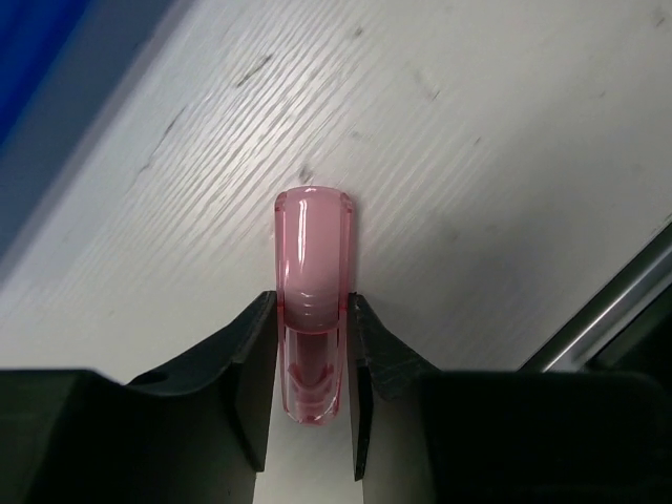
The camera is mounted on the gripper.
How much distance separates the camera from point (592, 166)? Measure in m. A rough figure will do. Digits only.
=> 0.14
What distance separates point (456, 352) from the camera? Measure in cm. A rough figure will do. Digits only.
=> 15
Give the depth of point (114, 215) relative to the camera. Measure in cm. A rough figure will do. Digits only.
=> 16
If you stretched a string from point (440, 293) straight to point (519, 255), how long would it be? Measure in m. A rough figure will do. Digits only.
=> 0.03
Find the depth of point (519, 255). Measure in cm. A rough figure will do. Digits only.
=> 14
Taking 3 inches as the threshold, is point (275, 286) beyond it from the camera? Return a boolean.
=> True
